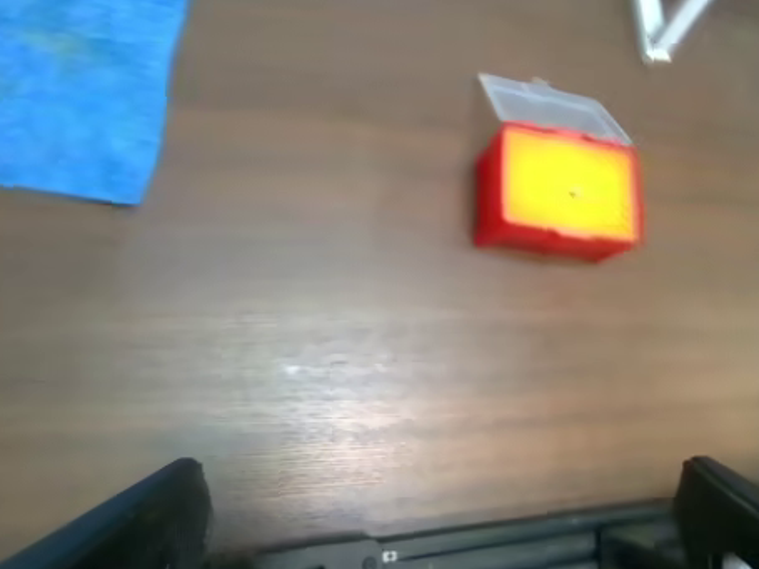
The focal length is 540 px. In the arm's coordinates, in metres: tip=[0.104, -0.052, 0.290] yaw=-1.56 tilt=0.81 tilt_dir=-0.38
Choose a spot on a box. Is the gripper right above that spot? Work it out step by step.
Box: at (561, 191)
Spot straight below the gripper: (293, 449)
Offset right in the picture ≈ 0.182 m
Offset up in the picture ≈ 0.198 m
Picture right, in the arm's axes = (cos(yaw), sin(yaw)) = (cos(-1.56), sin(-1.56)) = (0.011, -1.000)
Picture up, in the arm's axes = (-sin(yaw), cos(yaw)) = (1.000, 0.011)
Move = offset right * picture right + offset up * picture up = 0.182 * (0.011, -1.000) + 0.198 * (1.000, 0.011) = (0.200, -0.180) m
Goal = tip + move = (0.104, -0.052) + (0.200, -0.180) = (0.304, -0.232) m
Length of the move = sqrt(0.200^2 + (-0.180)^2) = 0.269 m
Lined up (within 0.02 m)? 0.269 >= 0.02, so no
